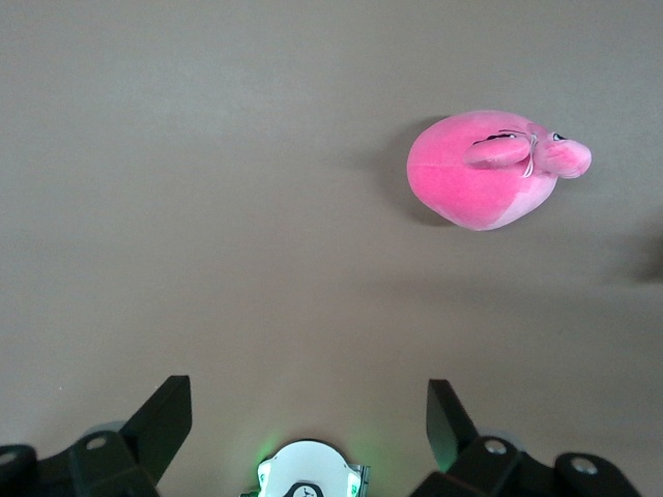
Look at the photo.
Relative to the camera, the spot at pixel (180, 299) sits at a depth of 653 millimeters.
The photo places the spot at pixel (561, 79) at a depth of 536 millimeters.
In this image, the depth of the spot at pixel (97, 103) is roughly 586 millimeters.
